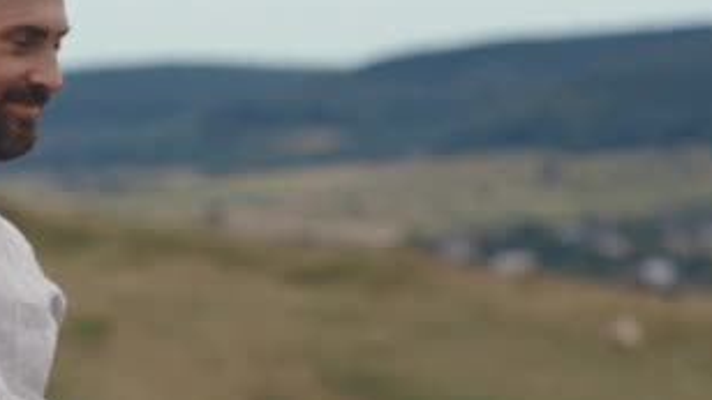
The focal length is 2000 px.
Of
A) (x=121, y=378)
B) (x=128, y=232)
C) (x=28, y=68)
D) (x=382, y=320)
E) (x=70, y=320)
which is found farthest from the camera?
(x=128, y=232)

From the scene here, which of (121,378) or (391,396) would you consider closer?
(121,378)

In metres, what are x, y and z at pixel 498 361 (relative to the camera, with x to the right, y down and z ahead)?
(1.56, 1.78, 22.14)

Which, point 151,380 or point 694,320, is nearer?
point 151,380

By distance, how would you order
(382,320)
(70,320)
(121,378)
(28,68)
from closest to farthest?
(28,68) < (121,378) < (70,320) < (382,320)

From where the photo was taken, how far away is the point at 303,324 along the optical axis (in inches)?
900

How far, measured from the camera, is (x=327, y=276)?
27.1 meters

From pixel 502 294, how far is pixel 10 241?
23867 mm

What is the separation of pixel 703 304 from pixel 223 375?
45.7ft

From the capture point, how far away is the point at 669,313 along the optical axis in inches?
1022

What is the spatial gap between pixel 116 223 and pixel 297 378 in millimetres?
13723

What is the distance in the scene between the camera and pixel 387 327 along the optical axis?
23275 mm

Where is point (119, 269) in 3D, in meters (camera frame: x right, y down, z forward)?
(-3.07, 0.90, 25.86)

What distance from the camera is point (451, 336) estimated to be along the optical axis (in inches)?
915

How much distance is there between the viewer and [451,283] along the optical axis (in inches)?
1057

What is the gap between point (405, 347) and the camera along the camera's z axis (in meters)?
21.9

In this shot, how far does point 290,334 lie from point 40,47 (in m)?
18.9

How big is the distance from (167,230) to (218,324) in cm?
734

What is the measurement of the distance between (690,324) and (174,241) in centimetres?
758

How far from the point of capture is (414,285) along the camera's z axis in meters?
26.3

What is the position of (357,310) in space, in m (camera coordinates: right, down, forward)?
(0.01, 1.35, 24.32)

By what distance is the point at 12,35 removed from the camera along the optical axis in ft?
9.60

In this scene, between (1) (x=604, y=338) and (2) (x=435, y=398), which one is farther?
(1) (x=604, y=338)
